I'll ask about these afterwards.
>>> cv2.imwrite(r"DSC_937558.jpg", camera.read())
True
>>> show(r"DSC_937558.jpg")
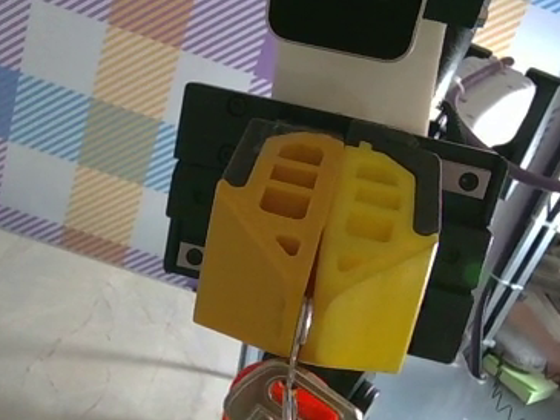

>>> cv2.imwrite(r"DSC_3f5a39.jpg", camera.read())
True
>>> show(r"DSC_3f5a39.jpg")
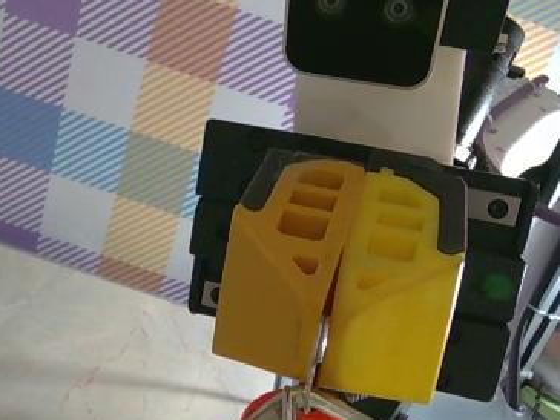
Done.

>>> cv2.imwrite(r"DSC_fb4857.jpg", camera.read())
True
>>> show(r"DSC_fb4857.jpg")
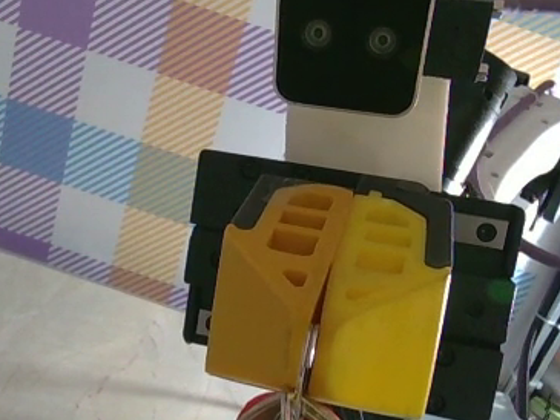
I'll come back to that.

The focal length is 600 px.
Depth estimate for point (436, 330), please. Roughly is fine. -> 12 cm
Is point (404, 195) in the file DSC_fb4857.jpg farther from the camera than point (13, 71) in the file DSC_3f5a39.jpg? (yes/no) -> No
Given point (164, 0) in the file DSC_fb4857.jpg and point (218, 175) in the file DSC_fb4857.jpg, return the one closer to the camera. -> Point (218, 175) in the file DSC_fb4857.jpg
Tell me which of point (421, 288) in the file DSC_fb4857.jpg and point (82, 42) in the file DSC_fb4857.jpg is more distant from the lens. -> Point (82, 42) in the file DSC_fb4857.jpg
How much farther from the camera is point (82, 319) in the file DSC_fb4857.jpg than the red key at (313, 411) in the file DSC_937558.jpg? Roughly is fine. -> 54 cm
